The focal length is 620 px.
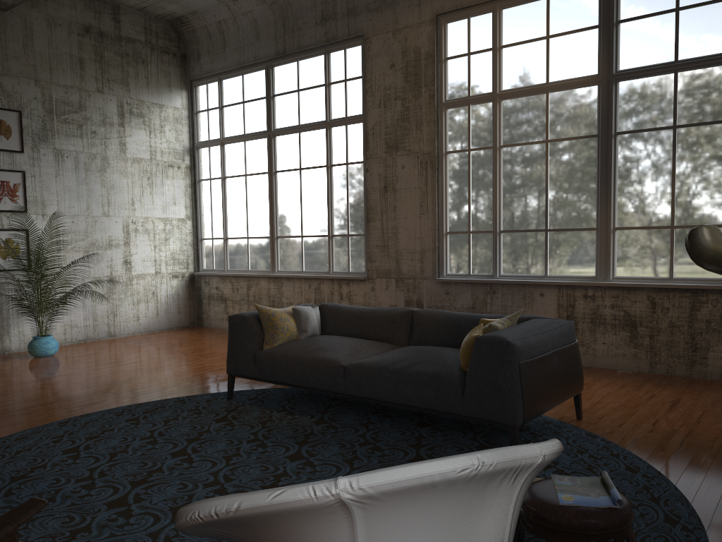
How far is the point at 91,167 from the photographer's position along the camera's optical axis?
9613 mm

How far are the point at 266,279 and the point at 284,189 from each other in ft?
4.84

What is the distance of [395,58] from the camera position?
27.5ft

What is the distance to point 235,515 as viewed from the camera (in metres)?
1.31

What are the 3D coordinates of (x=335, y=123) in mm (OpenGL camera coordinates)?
(-366, 2445, -9141)

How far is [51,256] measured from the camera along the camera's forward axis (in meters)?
8.43

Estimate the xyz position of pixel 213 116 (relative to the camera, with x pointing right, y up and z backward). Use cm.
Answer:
(-253, 301, -1075)

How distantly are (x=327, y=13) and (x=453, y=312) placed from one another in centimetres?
564

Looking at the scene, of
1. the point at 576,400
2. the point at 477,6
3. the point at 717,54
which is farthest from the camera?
the point at 477,6

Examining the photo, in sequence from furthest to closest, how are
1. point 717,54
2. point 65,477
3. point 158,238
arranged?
point 158,238 > point 717,54 > point 65,477

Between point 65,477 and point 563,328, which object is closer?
point 65,477

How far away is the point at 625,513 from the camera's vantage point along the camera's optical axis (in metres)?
2.31

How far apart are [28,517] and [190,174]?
9596mm

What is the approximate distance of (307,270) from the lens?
9725 millimetres

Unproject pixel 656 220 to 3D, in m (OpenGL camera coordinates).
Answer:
(3.16, 0.75, -6.68)

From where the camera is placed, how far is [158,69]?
1051 centimetres

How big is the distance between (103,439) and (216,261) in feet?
21.2

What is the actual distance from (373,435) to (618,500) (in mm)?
2571

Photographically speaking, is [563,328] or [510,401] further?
[563,328]

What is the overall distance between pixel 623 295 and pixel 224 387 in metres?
4.41

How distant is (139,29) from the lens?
401 inches

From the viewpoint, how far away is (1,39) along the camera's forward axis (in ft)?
28.0
